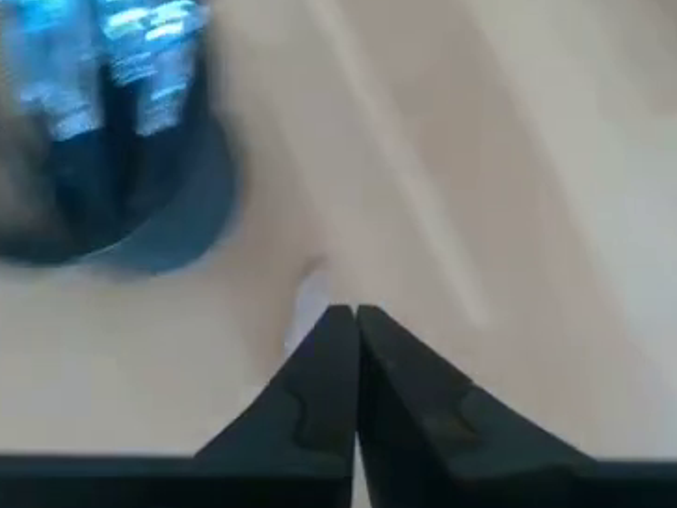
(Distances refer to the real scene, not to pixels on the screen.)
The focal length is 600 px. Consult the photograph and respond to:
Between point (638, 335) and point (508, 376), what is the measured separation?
0.172 ft

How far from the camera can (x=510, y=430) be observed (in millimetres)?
66

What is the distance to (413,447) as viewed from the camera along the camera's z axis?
0.073 meters

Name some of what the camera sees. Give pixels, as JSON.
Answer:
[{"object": "cup", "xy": [58, 153]}]

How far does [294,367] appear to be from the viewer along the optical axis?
79 millimetres

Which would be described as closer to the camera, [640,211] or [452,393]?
[452,393]

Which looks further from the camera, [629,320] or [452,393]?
[629,320]

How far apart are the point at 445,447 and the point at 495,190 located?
190 mm

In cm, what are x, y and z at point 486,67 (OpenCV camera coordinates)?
(5.9, -7.5, 24.6)

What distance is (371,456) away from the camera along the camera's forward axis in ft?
0.296

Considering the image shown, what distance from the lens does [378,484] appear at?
0.088 metres

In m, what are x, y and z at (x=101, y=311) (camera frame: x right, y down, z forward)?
(-0.093, 0.022, 0.231)

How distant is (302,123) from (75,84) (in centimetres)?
10.4

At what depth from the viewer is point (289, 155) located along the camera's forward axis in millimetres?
240

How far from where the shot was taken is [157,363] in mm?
230

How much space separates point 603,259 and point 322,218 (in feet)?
0.361

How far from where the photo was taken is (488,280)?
0.238 m
